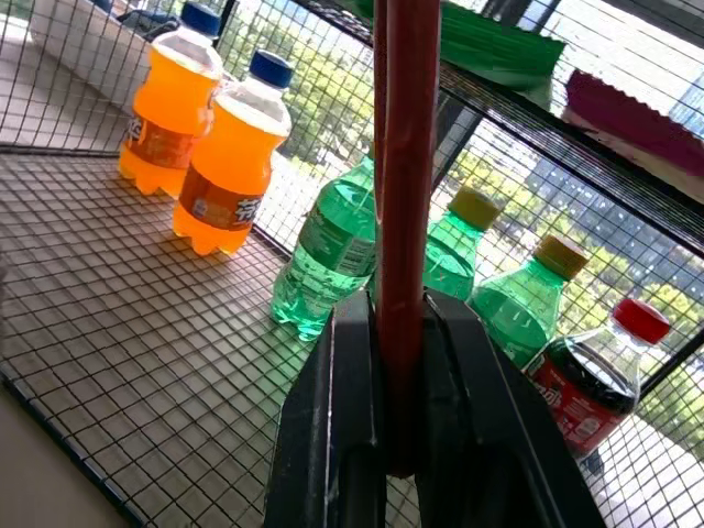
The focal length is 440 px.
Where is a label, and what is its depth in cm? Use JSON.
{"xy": [221, 208], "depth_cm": 33.4}
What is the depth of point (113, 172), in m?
0.382
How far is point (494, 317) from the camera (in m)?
0.296
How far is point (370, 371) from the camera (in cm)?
6.5
